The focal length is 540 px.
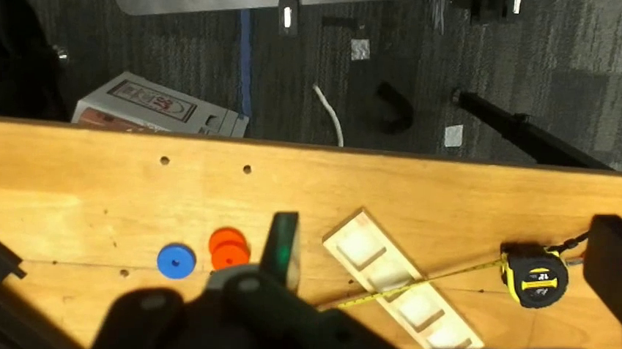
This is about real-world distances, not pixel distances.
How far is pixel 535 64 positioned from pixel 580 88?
0.145 metres

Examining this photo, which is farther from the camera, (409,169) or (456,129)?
(456,129)

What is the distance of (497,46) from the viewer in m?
1.350

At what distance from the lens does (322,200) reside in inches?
21.37

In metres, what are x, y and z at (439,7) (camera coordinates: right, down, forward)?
(0.222, -0.287, 0.904)

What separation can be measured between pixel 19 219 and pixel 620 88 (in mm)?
1428

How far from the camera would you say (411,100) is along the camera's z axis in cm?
139.4

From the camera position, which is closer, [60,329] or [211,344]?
[211,344]

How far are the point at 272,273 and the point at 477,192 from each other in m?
0.452

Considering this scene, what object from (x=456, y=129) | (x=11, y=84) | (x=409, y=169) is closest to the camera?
(x=409, y=169)

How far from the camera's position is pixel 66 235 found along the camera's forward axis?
55.8cm

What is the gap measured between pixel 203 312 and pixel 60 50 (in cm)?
141.2

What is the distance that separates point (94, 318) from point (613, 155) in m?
1.395

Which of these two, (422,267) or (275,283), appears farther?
(422,267)

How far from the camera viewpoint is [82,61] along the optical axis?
1.363 meters

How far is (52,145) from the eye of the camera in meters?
0.525

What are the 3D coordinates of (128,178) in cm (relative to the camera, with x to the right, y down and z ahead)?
(-17.7, 0.3, 53.6)

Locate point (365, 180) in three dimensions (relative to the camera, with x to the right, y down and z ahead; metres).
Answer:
(0.055, 0.006, 0.536)

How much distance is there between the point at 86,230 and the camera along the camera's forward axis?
1.824ft

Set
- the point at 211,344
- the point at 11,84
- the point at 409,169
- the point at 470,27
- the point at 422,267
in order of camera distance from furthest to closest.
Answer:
the point at 470,27
the point at 11,84
the point at 422,267
the point at 409,169
the point at 211,344

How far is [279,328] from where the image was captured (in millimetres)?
96

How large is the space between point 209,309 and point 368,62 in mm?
1294

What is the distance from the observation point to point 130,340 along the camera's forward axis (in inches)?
3.88
